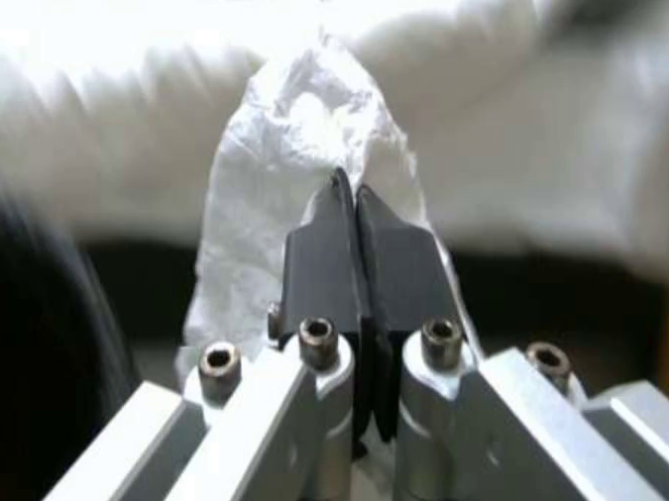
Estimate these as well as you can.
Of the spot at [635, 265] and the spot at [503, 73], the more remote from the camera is the spot at [635, 265].
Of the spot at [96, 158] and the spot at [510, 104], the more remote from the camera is the spot at [510, 104].
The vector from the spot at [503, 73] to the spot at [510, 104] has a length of 1.5 in.
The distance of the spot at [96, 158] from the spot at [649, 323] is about 31.3 in.
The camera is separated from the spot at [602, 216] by 27.0 in.
